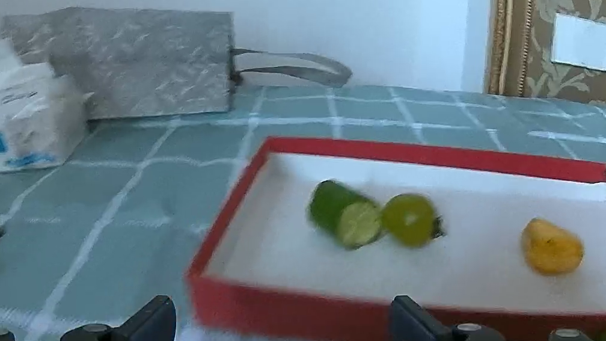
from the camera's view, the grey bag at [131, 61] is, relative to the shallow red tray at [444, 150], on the left.
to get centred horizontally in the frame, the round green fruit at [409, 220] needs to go left.
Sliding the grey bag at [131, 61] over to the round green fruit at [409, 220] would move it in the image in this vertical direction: down.
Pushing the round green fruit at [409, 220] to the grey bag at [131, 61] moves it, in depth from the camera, farther
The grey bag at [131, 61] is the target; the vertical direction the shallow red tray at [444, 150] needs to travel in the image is up.
